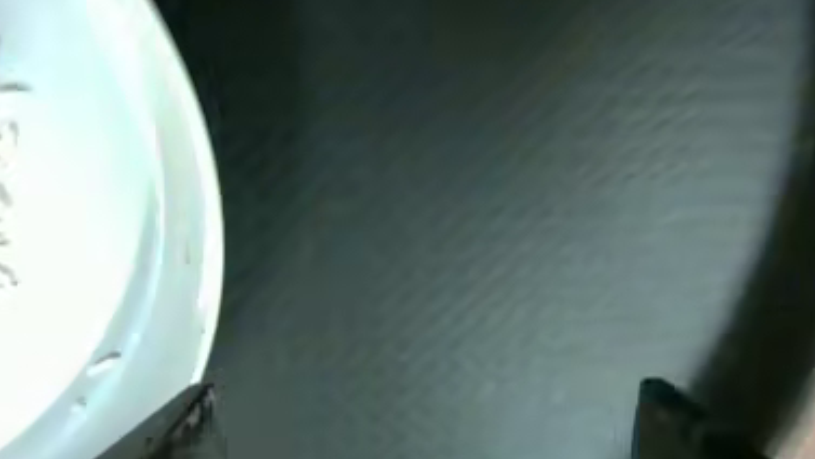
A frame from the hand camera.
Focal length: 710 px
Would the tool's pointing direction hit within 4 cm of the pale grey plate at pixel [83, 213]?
No.
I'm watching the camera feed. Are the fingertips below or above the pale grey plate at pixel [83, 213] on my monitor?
Below.
